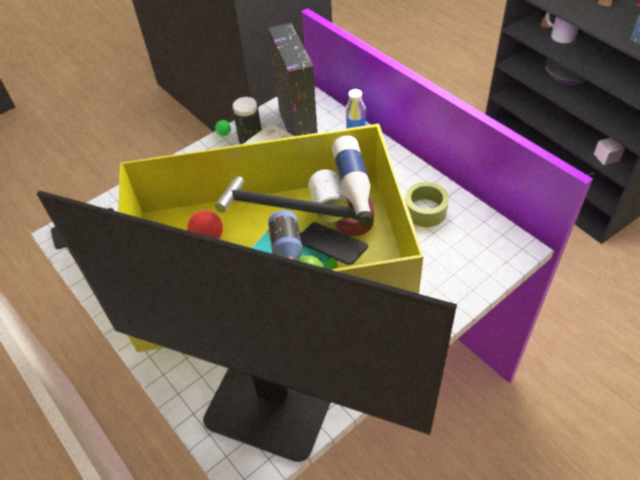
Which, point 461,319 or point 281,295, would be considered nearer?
point 281,295

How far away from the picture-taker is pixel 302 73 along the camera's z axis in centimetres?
148.0

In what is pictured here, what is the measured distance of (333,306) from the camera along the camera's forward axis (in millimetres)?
853

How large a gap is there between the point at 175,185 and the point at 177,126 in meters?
1.356

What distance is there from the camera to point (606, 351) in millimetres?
1980

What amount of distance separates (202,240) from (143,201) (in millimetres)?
744

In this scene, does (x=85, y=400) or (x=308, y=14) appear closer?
(x=308, y=14)

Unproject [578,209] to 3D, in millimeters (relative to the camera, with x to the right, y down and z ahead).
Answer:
(545, -64, 1331)

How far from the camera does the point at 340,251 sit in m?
1.349

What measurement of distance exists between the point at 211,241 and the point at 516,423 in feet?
4.418

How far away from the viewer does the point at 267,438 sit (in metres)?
1.173

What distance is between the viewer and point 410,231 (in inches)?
50.64

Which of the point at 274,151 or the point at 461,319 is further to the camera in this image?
the point at 274,151

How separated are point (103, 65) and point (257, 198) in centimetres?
208.5

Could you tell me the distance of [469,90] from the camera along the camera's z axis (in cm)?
283.8

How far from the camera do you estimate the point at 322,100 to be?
5.946 ft

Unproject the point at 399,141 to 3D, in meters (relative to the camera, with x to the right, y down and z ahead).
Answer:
(0.213, -0.264, 1.692)
